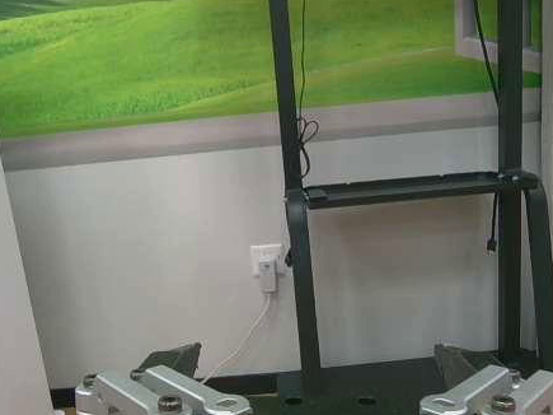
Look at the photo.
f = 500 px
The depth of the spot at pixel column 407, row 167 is one hundred twenty-eight centimetres.
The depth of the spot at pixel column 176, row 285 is one hundred thirty-five centimetres.
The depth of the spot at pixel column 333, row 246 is one hundred thirty-two centimetres.
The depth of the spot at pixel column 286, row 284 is one hundred thirty-three centimetres.
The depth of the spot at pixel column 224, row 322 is one hundred thirty-six centimetres.
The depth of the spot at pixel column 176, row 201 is one hundred thirty-one centimetres.
